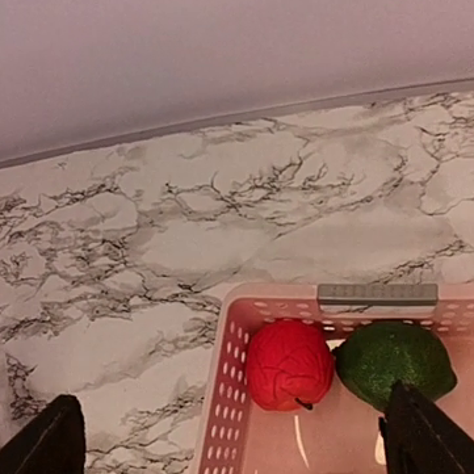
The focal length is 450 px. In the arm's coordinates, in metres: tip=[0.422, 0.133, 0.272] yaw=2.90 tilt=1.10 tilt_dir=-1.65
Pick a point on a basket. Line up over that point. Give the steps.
Basket: at (264, 458)
Spot straight below the gripper: (329, 450)
Gap right in the image ≈ -0.051 m
Gap up in the image ≈ -0.003 m
Image right, in the arm's axes = (cos(yaw), sin(yaw)) = (cos(2.90), sin(2.90)) = (-0.971, 0.239)
Image up, in the arm's axes = (-sin(yaw), cos(yaw)) = (-0.239, -0.971)
Move = gap right × image right + gap up × image up = -0.051 × (-0.971, 0.239) + (-0.003) × (-0.239, -0.971) = (0.050, -0.009) m
New position = tip + move = (0.422, 0.133) + (0.050, -0.009) = (0.472, 0.124) m
Length of the move = √(0.050² + (-0.009)²) = 0.051 m
Lined up before the move (within 0.02 m)? 0.051 ≥ 0.02, so no
